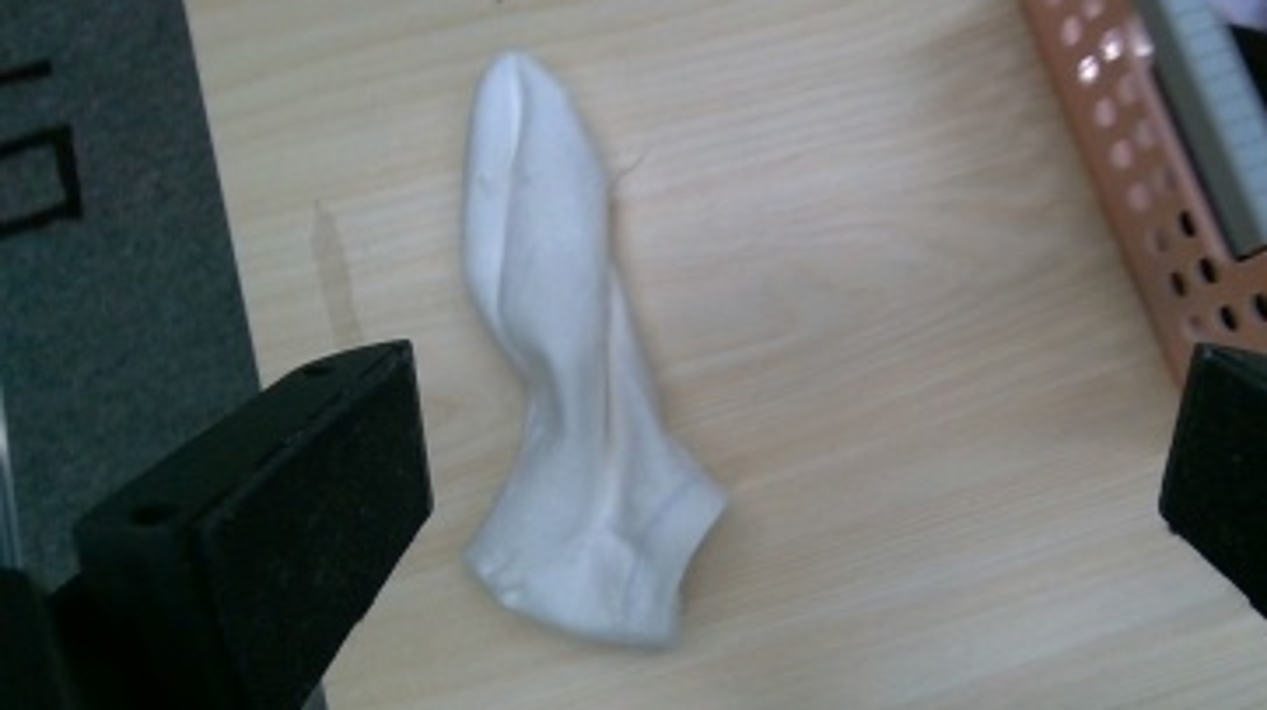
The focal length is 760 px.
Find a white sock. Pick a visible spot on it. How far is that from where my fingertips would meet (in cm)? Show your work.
Where the fingertips would meet: at (811, 411), depth ≈ 11.2 cm
White sock: at (610, 501), depth ≈ 24.4 cm
Ahead = object depth − fingertip depth = 24.4 − 11.2 = 13.2 cm
Right of the fingertips ≈ -5.2 cm
Down from the fingertips ≈ 3.7 cm
Total distance = √(ahead² + right² + down²) = √(13.2² + (-5.2)² + 3.7²) = 14.7 cm
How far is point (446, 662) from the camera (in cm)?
23.5
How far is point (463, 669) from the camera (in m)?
0.23
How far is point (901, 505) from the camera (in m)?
0.25
